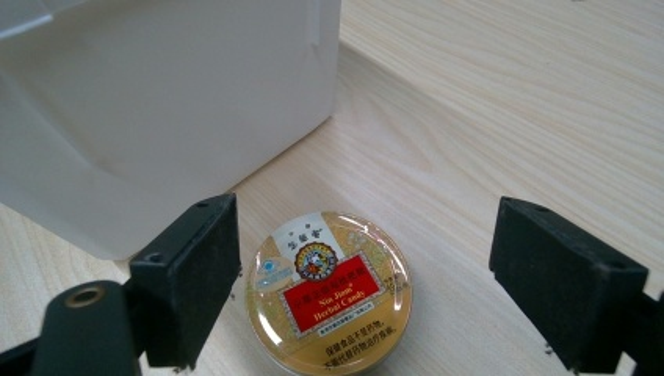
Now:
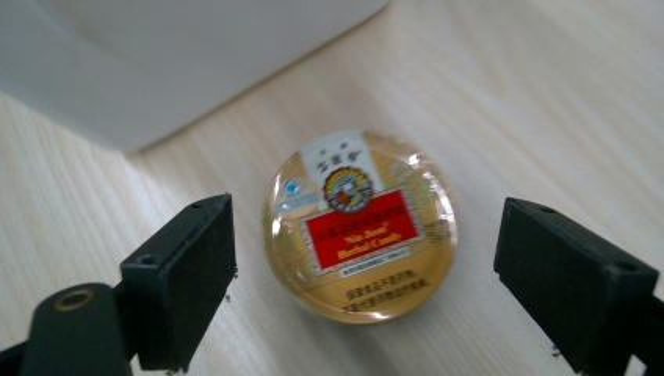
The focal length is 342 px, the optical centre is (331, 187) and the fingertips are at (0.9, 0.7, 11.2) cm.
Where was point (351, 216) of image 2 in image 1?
[321, 282]
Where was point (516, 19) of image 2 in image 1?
[430, 115]
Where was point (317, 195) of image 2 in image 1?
[290, 269]
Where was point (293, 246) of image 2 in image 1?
[275, 316]
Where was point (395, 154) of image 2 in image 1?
[350, 226]
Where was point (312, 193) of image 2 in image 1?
[286, 268]
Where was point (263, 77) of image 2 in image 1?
[236, 182]
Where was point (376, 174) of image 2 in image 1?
[337, 245]
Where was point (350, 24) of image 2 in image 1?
[302, 134]
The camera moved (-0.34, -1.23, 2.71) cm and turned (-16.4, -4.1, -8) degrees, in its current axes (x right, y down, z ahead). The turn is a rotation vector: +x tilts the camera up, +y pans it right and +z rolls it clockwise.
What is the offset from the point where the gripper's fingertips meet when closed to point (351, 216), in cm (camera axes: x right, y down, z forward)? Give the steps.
Match in image 1: (321, 282)
Lens distortion: small
With the camera's turn undone = (321, 282) rotated by (16.4, 4.1, 8) degrees = (340, 181)
Parallax in y = 181 - 216 = -35 px
Pixels from centre = 181 - 187 = -6 px
Depth = (focal length * move down - pixels from centre * move ahead) / parallax = (342 * (-1.23) - (-6) * 2.71) / (-35) = (-420.66 - (-16.26)) / (-35) = -404.4 / (-35) = 11.6 cm
Right of the camera = (x - centre x) * depth / focal length = (351 - 331) * 11.6 / 342 = 0.7 cm
Down from the camera = (y - centre y) * depth / focal length = (216 - 187) * 11.6 / 342 = 1.0 cm
From the fingertips = (right, down, depth) - fingertips = (0.7, 1.0, 11.6) - (0.9, 0.7, 11.2) = (-0.2, 0.3, 0.4) cm
Would closing now pinch that exact spot? yes
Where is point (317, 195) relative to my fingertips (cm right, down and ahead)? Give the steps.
Match in image 1: (290, 269)
Lens distortion: small
With the camera's turn undone = (290, 269) rotated by (16.4, 4.1, 8) degrees = (312, 165)
Parallax in y = 165 - 195 = -30 px
Pixels from centre = 165 - 187 = -22 px
Depth = (focal length * move down - pixels from centre * move ahead) / parallax = (342 * (-1.23) - (-22) * 2.71) / (-30) = (-420.66 - (-59.62)) / (-30) = -361.04 / (-30) = 12.0 cm
Right of the camera = (x - centre x) * depth / focal length = (317 - 331) * 12.0 / 342 = -0.5 cm
Down from the camera = (y - centre y) * depth / focal length = (195 - 187) * 12.0 / 342 = 0.3 cm
From the fingertips = (right, down, depth) - fingertips = (-0.5, 0.3, 12.0) - (0.9, 0.7, 11.2) = (-1.4, -0.4, 0.8) cm
Would closing now pinch that exact spot? maybe
